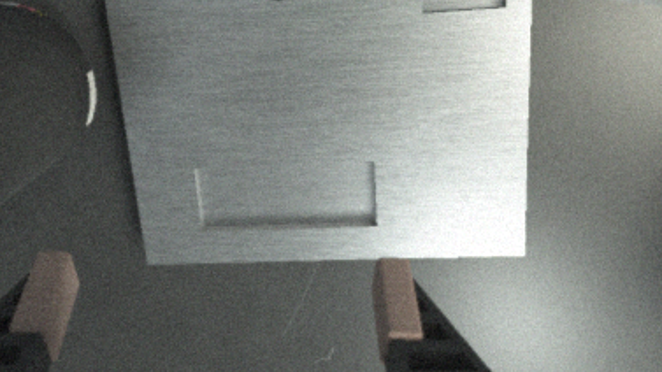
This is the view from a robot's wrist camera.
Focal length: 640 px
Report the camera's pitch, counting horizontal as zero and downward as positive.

67 deg

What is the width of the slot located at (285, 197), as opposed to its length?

1 inch

